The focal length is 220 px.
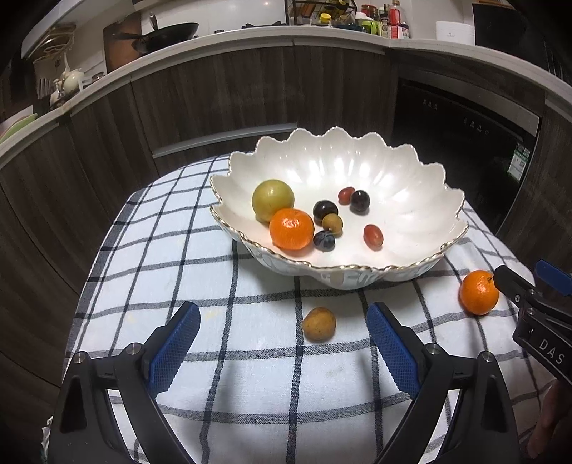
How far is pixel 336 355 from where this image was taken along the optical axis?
151 mm

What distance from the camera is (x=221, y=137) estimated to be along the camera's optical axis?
0.723 metres

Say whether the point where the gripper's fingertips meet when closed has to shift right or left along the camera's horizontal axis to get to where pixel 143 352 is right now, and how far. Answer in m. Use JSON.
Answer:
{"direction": "left", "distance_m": 0.053}

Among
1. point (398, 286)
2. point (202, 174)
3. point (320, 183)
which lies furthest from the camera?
point (202, 174)

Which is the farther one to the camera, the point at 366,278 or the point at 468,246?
the point at 468,246

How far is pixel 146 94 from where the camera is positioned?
0.529m

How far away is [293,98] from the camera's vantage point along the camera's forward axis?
2.166ft

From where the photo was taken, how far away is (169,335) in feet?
0.247

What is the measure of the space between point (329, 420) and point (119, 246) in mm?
320

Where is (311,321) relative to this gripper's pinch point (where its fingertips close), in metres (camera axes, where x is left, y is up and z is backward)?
(-0.020, -0.023, -0.022)

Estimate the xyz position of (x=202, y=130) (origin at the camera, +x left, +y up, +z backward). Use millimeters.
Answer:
(301, 418, -693)

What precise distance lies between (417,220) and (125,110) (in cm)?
94.1

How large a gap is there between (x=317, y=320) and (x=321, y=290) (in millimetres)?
47

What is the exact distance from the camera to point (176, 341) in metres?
0.078

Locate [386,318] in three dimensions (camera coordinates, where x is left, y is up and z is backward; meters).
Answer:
(-0.048, -0.035, -0.090)

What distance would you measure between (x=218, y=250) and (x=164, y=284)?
0.236ft

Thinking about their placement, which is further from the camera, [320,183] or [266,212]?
[320,183]

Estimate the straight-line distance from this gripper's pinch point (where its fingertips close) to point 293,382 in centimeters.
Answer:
6.9

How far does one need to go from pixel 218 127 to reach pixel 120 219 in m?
0.567

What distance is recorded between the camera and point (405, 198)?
0.259 metres

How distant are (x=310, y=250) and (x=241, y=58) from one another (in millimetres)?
715

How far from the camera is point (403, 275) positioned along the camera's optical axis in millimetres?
143

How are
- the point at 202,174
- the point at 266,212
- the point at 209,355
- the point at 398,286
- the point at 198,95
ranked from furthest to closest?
the point at 198,95 > the point at 202,174 > the point at 266,212 > the point at 398,286 > the point at 209,355

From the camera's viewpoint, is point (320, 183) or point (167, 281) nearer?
point (167, 281)

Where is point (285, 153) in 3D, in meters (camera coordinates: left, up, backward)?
(-0.003, 0.135, -0.309)

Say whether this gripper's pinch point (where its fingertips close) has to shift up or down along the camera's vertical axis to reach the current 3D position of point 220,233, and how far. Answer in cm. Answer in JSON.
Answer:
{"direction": "up", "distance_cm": 4.7}

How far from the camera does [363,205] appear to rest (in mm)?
247
